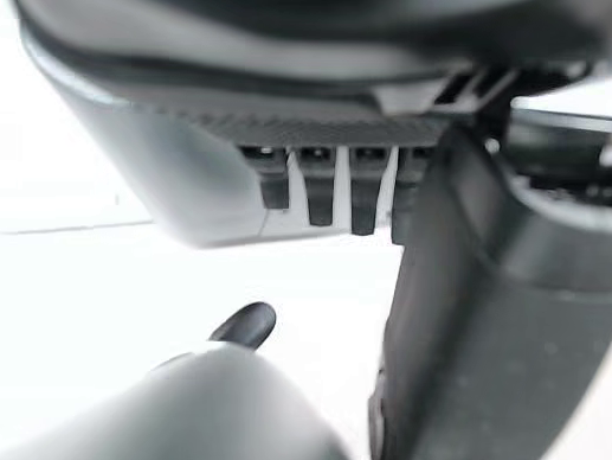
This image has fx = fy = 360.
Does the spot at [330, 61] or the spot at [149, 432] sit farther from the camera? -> The spot at [149, 432]
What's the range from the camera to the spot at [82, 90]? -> About 22.5 cm
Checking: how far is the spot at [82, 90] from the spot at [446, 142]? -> About 23.2 cm
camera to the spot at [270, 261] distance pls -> About 61.4 cm
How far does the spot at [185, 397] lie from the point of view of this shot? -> About 9.0 cm
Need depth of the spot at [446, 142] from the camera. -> About 6.2 cm
